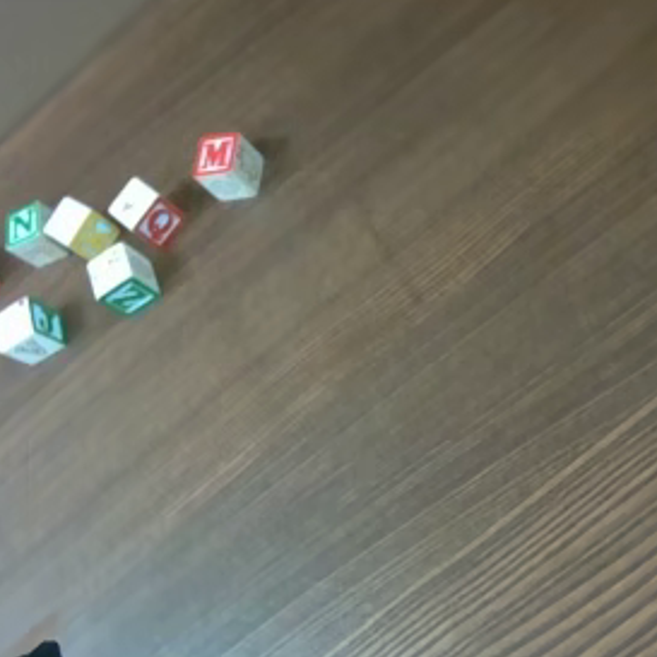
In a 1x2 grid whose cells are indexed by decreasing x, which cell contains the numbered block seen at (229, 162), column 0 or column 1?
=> Column 1.
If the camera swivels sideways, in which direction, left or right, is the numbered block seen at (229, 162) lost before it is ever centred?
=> Right.
